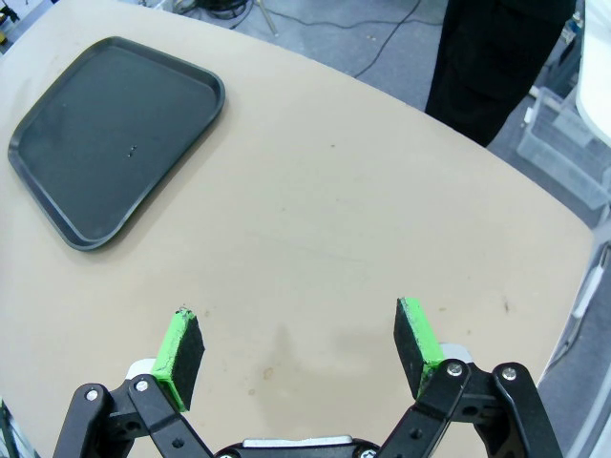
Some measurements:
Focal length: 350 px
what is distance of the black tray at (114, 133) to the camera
About 38.8 centimetres.
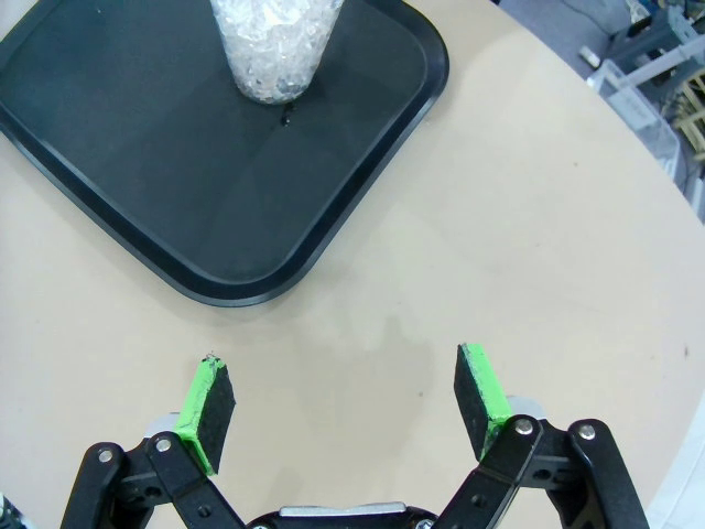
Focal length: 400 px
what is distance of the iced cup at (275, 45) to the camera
About 17.3 centimetres.
